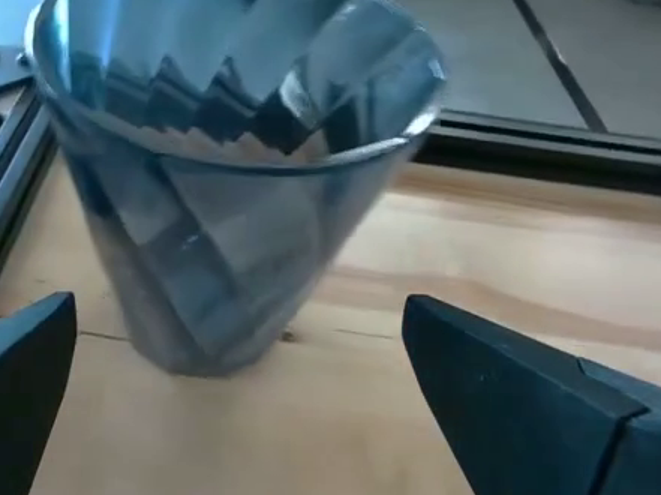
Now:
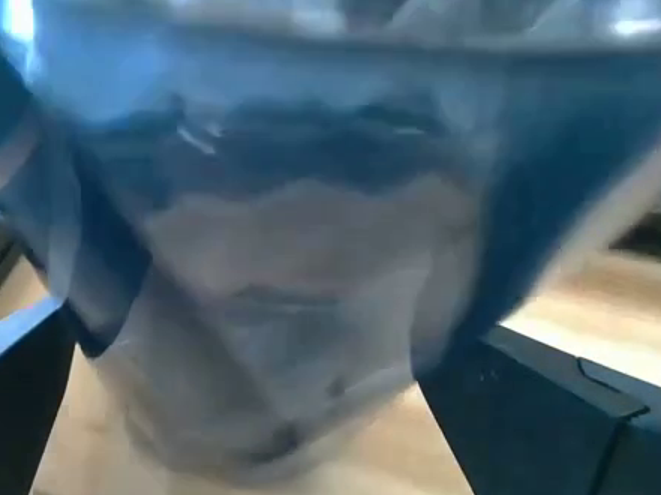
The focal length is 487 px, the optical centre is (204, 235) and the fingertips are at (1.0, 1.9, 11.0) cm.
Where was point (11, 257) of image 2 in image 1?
[37, 182]
